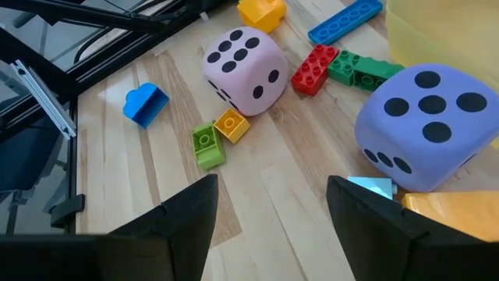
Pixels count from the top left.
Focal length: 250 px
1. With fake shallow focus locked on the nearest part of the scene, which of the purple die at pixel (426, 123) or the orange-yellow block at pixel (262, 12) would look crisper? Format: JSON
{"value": "the purple die"}
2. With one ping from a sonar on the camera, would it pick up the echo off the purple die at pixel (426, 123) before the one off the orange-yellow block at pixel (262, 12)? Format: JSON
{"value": "yes"}
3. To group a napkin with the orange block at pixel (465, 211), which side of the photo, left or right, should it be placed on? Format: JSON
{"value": "right"}
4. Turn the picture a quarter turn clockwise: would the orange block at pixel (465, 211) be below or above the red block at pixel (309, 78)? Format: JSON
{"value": "below"}
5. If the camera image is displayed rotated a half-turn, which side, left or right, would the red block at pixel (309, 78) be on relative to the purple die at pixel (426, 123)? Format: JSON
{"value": "right"}
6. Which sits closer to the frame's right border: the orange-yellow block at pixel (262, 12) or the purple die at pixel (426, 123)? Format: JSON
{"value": "the purple die"}
